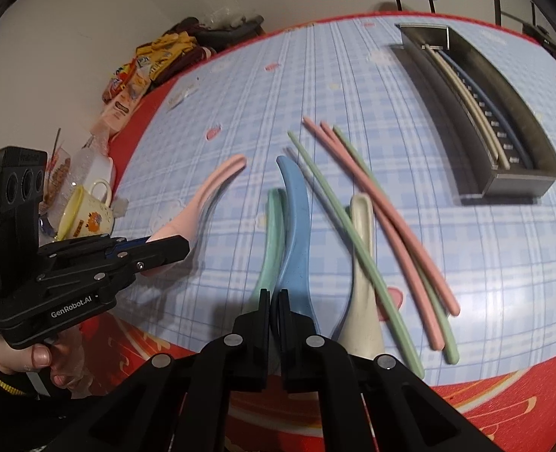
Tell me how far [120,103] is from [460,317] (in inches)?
34.80

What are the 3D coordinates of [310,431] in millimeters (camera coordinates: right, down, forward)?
(24, 145, 116)

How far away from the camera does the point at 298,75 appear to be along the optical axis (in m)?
0.283

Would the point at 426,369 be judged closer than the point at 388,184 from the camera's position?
Yes

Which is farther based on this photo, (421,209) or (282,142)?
(282,142)

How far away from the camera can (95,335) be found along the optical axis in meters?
0.249

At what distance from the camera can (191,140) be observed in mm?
318

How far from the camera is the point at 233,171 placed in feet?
0.736

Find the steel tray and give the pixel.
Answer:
[516,109]

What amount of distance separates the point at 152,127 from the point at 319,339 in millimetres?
521

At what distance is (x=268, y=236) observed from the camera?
187 mm

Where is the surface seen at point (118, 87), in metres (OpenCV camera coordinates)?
(-0.508, -0.454, 0.517)

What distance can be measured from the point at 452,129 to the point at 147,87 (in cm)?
87.7

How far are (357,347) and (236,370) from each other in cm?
8.5

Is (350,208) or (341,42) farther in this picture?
(341,42)

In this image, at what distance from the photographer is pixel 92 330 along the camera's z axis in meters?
0.258

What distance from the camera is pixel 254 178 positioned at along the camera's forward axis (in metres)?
0.229

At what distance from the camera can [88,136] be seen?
55.2 centimetres
